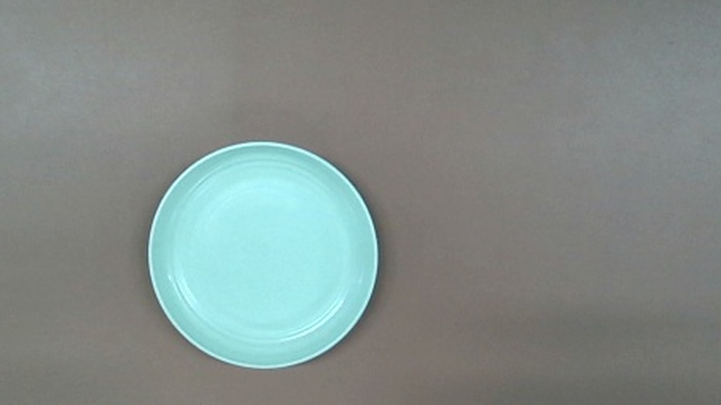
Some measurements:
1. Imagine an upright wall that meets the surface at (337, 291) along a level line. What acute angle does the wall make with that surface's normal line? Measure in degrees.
22 degrees
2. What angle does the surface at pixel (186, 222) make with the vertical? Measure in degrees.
72 degrees
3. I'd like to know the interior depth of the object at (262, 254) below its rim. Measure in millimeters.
18 mm
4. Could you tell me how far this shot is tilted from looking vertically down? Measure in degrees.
3 degrees
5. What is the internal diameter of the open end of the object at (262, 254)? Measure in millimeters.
187 mm
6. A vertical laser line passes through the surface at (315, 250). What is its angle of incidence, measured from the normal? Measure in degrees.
2 degrees
